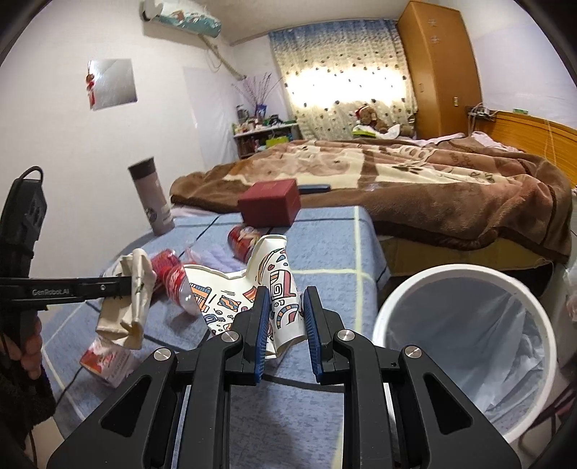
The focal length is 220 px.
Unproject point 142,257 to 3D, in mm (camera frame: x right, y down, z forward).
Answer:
(-130, 16, 176)

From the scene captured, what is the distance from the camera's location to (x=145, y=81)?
1075mm

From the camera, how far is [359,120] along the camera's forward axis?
2187 millimetres

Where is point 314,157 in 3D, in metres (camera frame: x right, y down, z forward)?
(0.158, -0.414, 1.057)

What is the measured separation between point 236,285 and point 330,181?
730 mm

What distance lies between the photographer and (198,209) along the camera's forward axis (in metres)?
0.733

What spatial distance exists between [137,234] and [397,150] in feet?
5.621

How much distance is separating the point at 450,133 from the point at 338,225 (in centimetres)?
189.8

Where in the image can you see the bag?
(130, 303)

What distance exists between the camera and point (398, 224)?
0.545 metres

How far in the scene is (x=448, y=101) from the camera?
4.033ft

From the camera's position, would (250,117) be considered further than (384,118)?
Yes

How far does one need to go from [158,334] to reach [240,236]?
0.179 m

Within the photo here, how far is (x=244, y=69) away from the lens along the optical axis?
2.181 metres

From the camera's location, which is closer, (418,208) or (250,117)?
(418,208)

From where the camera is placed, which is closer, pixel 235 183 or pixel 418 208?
pixel 418 208

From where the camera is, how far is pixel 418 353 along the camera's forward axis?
0.062 meters

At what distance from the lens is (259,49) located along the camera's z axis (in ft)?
6.568
